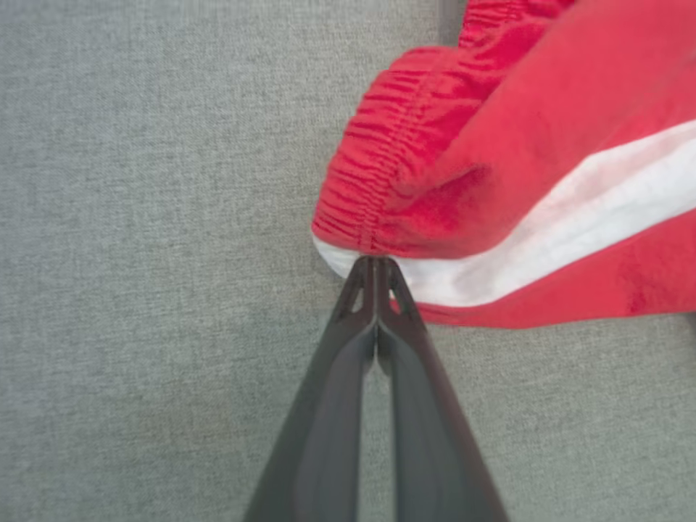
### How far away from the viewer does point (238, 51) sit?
143 millimetres

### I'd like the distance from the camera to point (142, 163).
135 millimetres

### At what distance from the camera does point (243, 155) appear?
137 millimetres

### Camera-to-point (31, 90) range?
136 millimetres

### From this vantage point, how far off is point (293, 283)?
133 millimetres

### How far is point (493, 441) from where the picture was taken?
136 millimetres

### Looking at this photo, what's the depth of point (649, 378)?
142 millimetres

